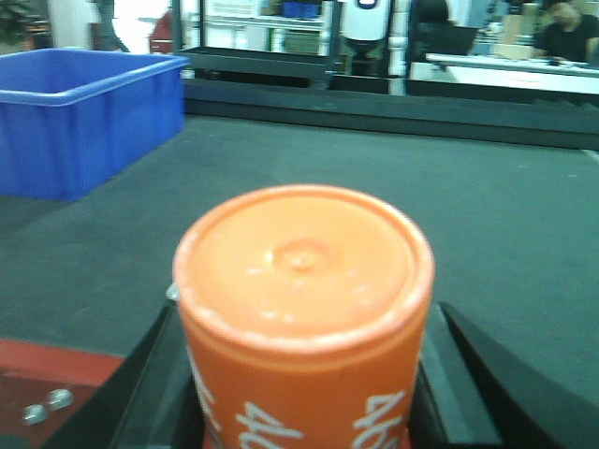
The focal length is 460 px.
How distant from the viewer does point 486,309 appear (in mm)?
540

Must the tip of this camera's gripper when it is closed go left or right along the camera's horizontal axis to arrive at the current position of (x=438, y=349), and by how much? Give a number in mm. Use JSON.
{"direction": "right", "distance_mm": 27}

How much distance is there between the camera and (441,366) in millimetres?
88

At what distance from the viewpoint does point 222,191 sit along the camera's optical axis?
2.677ft

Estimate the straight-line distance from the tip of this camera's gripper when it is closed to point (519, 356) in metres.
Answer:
0.43

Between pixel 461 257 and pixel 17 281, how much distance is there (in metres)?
0.56

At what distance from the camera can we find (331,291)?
0.249ft

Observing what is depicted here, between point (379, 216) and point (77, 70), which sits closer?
point (379, 216)

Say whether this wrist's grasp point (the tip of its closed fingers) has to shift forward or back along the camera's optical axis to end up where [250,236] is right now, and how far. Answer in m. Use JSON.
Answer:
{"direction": "back", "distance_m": 0.033}

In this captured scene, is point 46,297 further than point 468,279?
No

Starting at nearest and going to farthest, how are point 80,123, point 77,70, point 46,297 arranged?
1. point 46,297
2. point 80,123
3. point 77,70

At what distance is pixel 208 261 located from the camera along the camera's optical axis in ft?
0.27

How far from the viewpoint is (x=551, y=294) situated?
0.57 metres

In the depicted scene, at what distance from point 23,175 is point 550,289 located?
0.79 meters

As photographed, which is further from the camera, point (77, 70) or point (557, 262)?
point (77, 70)

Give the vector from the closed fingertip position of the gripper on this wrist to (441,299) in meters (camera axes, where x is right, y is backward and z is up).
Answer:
(0.167, -0.434, -0.079)

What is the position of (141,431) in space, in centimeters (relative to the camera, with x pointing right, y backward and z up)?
(-2.4, -7.2, -3.4)

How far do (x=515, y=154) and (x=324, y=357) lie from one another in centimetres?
112.3

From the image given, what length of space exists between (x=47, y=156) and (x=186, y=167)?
0.820ft

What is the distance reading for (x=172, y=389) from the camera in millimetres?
81

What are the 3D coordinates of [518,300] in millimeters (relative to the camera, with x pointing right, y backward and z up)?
(259, -558, -110)

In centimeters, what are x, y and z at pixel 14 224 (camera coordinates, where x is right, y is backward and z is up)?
(-40.9, -66.9, -2.4)

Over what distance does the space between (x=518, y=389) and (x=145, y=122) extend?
89.8cm

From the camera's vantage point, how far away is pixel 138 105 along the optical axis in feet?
2.78

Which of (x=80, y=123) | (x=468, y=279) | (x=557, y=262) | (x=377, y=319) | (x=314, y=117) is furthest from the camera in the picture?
(x=314, y=117)

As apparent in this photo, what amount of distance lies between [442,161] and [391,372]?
38.84 inches

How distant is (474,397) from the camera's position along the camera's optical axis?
3.19 inches
